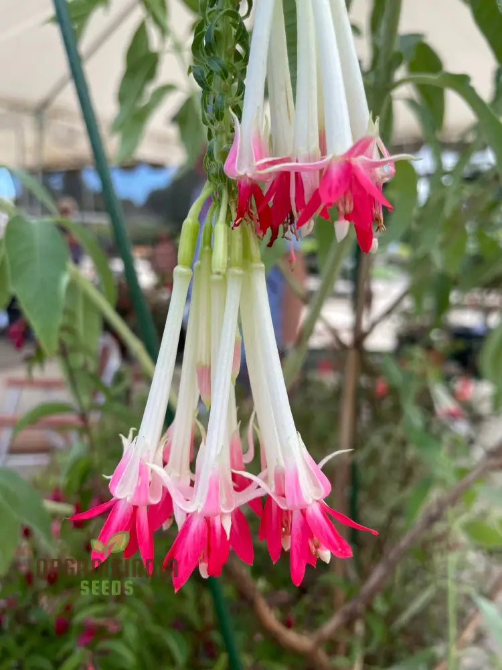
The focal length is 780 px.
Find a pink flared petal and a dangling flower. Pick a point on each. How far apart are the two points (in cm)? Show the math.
Pink flared petal: pixel (187, 549), depth ≈ 16.5 cm
Dangling flower: pixel (286, 449), depth ≈ 17.9 cm
Offset across the image ≈ 2.9 cm
Depth offset = 17.9 − 16.5 = 1.4 cm
Total distance = √(offset across the image² + depth offset²) = √(2.9² + 1.4²) = 3.2 cm
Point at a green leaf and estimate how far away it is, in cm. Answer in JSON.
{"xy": [39, 275], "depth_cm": 23.7}
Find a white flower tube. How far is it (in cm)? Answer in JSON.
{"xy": [164, 366], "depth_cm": 18.2}
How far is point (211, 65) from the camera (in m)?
0.167
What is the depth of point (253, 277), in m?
0.180
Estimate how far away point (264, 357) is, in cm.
18.2
